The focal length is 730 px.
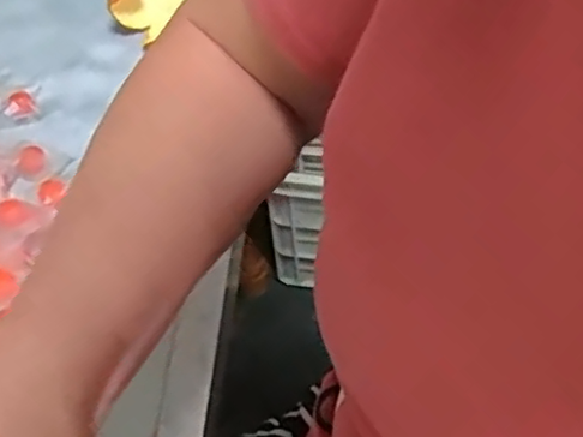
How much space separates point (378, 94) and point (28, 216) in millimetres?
324

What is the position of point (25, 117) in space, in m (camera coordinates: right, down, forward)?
(-0.205, -0.079, 0.576)

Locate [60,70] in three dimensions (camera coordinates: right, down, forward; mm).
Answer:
(-195, -127, 627)

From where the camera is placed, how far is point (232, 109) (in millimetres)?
326

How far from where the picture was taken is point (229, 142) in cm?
32.6

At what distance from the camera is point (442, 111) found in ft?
0.70

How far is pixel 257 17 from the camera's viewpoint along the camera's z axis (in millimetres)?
323

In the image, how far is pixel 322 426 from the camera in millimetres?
377

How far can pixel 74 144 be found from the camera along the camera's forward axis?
56.2 centimetres

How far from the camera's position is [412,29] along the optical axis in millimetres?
217

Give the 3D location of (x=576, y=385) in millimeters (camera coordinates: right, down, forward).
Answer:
(73, 42, 185)

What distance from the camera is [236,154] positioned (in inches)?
12.91

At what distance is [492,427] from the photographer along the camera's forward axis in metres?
0.21

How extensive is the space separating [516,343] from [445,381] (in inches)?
1.32

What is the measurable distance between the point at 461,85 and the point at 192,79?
15.4 centimetres

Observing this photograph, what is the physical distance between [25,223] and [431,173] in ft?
1.10

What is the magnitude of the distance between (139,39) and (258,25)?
13.98 inches
